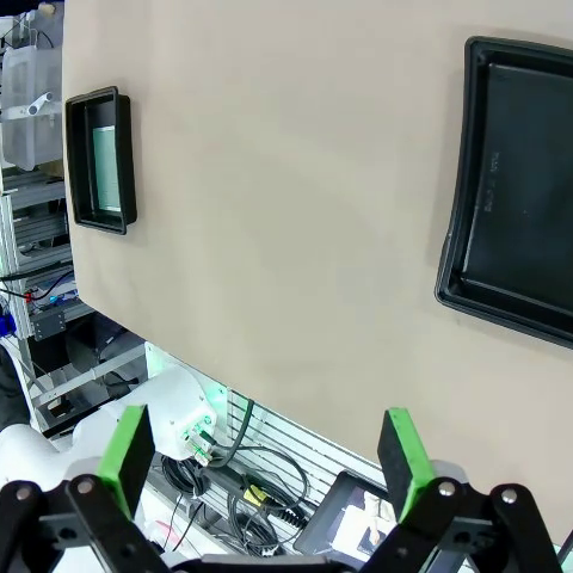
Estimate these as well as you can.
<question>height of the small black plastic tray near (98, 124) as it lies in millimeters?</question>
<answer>30 mm.</answer>
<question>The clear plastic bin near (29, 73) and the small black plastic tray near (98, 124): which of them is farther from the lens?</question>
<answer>The clear plastic bin.</answer>
